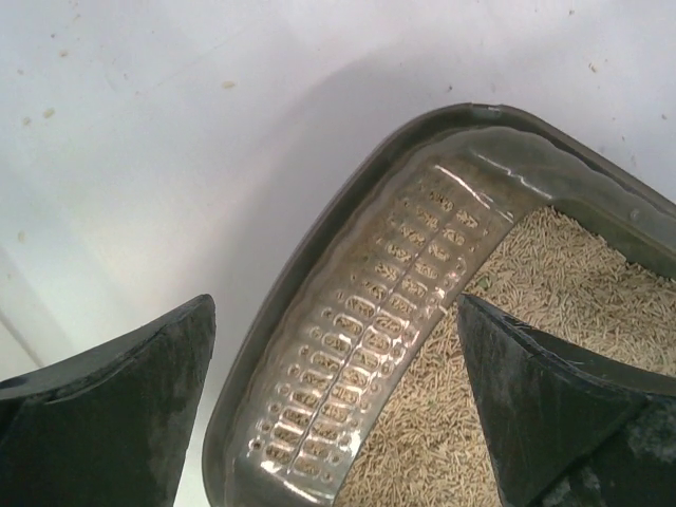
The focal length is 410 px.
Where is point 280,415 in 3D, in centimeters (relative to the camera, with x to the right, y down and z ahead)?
(-2.8, 7.4, 18.9)

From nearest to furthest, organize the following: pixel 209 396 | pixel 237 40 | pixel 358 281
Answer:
1. pixel 358 281
2. pixel 237 40
3. pixel 209 396

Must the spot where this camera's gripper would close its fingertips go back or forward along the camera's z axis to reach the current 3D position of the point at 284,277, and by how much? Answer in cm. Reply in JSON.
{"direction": "forward", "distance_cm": 4.5}

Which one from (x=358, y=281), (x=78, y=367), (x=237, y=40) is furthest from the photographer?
(x=237, y=40)

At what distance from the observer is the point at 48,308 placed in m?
0.246

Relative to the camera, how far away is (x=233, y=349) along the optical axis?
0.844 feet

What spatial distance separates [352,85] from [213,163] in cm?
9.4

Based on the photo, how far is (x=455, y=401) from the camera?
26.0cm

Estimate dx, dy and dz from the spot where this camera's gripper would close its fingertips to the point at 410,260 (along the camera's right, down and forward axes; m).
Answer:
(0.033, -0.016, 0.035)

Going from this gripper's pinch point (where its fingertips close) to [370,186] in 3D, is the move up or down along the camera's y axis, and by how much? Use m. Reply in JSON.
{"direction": "up", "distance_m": 0.049}

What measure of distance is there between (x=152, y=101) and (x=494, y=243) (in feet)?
0.668

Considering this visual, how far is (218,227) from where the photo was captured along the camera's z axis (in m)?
0.247

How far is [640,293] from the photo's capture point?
0.259 m

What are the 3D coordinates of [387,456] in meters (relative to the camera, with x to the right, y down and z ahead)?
(0.029, 0.129, 0.261)

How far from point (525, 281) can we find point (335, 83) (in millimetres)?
166

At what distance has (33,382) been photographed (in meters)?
0.075

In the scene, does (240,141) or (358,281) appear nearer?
(358,281)

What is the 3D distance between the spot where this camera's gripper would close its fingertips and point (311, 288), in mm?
41

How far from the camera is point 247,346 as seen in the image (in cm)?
19.4

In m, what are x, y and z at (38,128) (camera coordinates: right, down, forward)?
(-0.174, -0.072, 0.234)

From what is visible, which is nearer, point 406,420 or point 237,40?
point 237,40

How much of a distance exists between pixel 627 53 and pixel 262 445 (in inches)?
12.13

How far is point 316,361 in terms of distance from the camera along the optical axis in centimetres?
18.8

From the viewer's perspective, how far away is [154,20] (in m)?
0.231

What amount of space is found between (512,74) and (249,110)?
0.160 metres

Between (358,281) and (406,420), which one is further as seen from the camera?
(406,420)

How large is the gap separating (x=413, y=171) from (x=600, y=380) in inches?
4.94
